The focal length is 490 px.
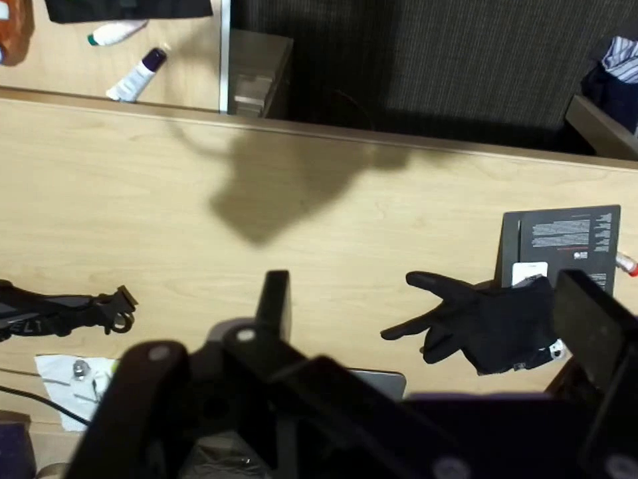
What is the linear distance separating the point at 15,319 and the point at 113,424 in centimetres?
65.6

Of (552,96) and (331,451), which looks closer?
(331,451)

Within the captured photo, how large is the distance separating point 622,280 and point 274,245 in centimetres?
43.3

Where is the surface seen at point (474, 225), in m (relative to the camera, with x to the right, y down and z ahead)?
(0.180, -0.017, 0.560)

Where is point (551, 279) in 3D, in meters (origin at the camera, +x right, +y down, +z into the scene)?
(0.269, 0.047, 0.557)

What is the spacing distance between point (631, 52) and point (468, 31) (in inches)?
15.29

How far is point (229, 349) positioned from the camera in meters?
0.110

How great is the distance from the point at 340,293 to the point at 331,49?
2.664ft

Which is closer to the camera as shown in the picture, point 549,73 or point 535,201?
point 535,201

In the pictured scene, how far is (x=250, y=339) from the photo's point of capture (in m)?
0.114

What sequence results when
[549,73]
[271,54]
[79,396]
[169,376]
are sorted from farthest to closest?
[549,73] → [271,54] → [79,396] → [169,376]

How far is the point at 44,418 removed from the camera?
0.792m

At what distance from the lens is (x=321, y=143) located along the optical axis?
51.2 cm

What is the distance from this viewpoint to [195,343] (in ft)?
2.242

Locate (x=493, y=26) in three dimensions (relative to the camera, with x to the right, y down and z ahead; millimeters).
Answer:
(423, -517, 1173)

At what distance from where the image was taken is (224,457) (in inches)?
31.01

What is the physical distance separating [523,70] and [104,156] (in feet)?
3.551

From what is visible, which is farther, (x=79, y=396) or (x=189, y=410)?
(x=79, y=396)

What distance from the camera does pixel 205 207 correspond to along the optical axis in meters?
0.561

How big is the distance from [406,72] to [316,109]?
25.5 centimetres

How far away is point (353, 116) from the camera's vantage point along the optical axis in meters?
1.327

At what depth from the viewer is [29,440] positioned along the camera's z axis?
2.644 feet

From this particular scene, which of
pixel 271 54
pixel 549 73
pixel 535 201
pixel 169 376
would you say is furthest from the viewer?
pixel 549 73
